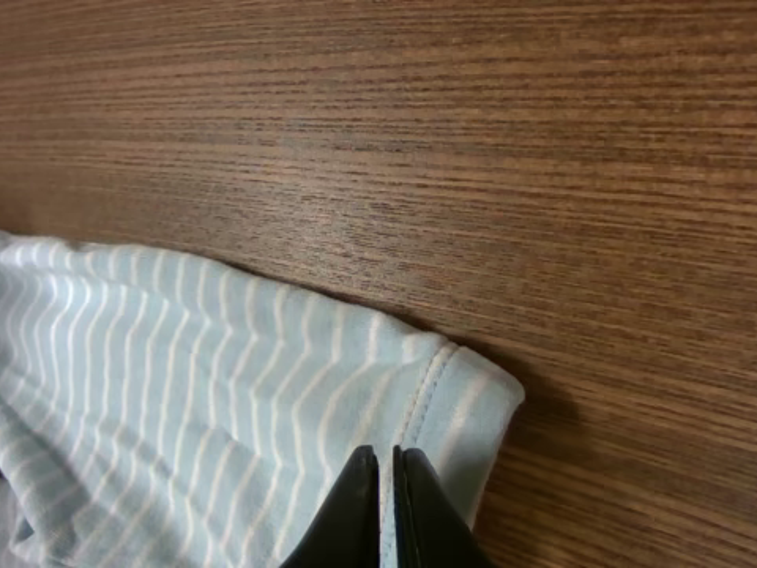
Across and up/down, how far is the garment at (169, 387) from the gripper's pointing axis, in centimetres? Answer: 7.3 left and 2.7 down
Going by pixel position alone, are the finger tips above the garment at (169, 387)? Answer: no
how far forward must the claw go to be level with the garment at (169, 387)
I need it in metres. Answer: 0.062
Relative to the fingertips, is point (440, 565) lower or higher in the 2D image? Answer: lower
